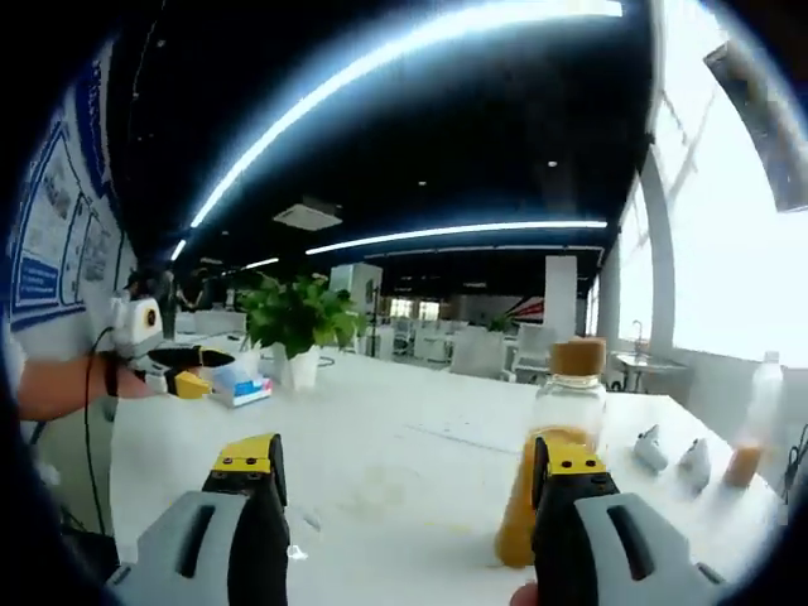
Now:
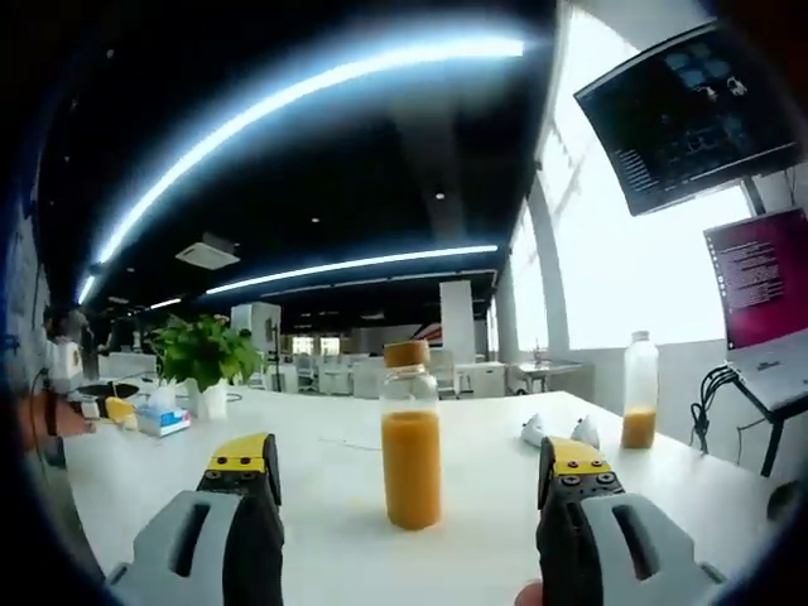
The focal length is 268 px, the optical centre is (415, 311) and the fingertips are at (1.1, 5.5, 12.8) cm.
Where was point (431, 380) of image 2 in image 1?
[601, 396]
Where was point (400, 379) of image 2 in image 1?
[567, 391]
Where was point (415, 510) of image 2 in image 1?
[528, 544]
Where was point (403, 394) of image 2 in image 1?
[568, 408]
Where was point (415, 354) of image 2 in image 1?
[590, 363]
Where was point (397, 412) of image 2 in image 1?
[556, 426]
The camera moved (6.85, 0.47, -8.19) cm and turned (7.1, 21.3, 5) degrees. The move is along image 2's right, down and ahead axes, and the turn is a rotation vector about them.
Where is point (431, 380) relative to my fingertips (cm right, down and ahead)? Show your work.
In image 1: (601, 396)
Lens distortion: too large to triangulate
Depth ≈ 28.4 cm
Right of the camera ≈ 1.7 cm
Down from the camera ≈ 7.5 cm
From the fingertips = (right, down, depth) − fingertips = (1.7, 7.5, 28.4) − (1.1, 5.5, 12.8) = (0.6, 2.0, 15.6) cm
Between the fingers? no
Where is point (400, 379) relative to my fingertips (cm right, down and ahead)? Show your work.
In image 1: (567, 391)
Lens distortion: too large to triangulate
Depth ≈ 27.8 cm
Right of the camera ≈ -1.6 cm
Down from the camera ≈ 7.2 cm
From the fingertips = (right, down, depth) − fingertips = (-1.6, 7.2, 27.8) − (1.1, 5.5, 12.8) = (-2.7, 1.7, 15.0) cm
Between the fingers? no
